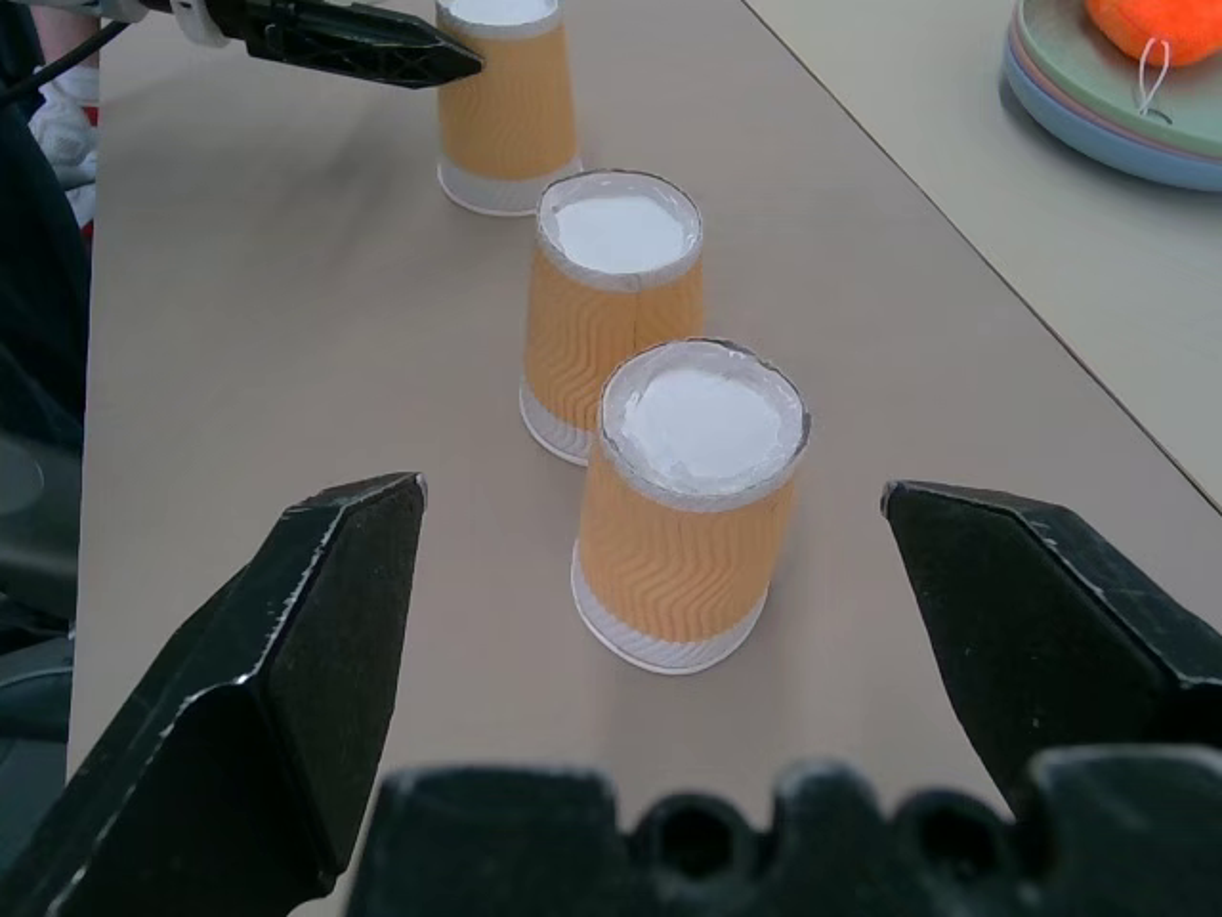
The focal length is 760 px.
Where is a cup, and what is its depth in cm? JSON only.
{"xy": [617, 277], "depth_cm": 22.7}
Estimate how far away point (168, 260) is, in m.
0.336
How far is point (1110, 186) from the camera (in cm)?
40.7
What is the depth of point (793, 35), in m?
0.498
